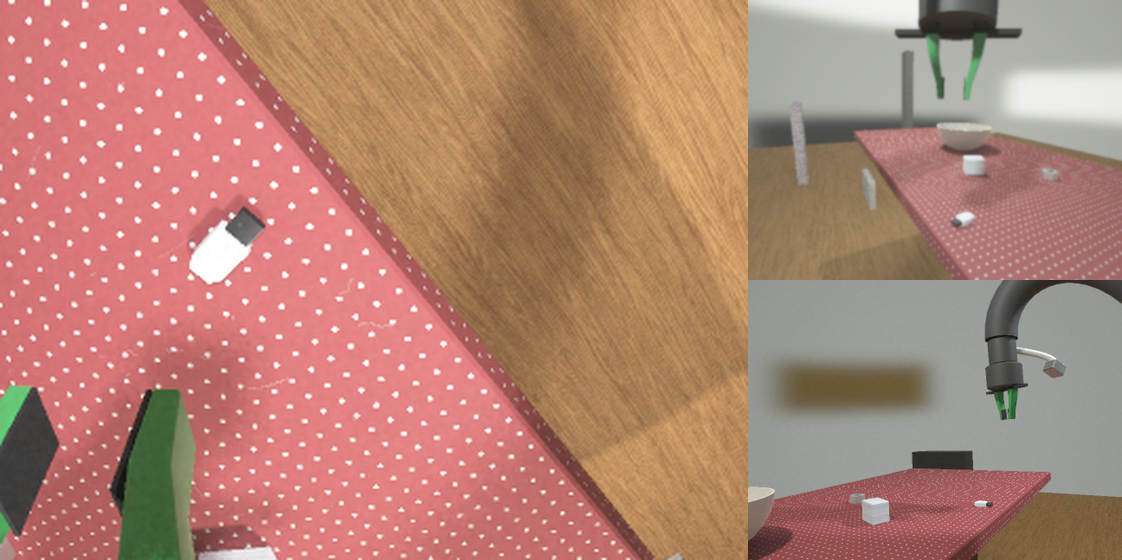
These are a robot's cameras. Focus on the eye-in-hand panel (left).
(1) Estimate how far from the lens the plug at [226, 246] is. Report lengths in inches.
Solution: Roughly 11.8 inches.
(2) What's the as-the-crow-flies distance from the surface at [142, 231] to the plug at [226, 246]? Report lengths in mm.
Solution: Close to 41 millimeters.
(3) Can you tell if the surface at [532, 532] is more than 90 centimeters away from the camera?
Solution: No.
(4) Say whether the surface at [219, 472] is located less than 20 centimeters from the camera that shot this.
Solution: No.
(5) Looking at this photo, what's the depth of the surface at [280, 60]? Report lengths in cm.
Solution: Maybe 113.1 centimeters.
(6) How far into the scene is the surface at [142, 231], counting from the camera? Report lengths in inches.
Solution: It's 12.0 inches away.
